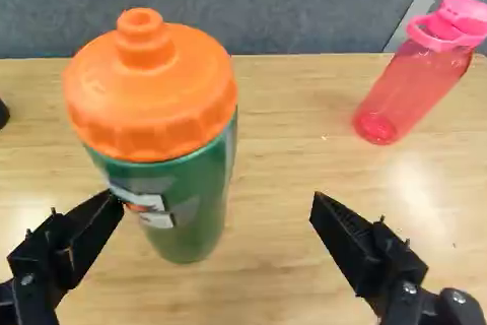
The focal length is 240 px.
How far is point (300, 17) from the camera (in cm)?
41.9
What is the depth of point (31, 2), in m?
0.368
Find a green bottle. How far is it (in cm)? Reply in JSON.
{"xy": [149, 85], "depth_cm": 7.8}
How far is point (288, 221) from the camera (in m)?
0.254
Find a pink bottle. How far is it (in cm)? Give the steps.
Location: (428, 64)
Endpoints: (396, 53), (450, 87)
Size in the image = √((450 − 396)² + (87 − 53)²) = 64 px
Actual size ≈ 6.4 cm
Distance from the camera = focal length × actual size / size in the image = 240 × 6.4 / 64 = 24.0 cm
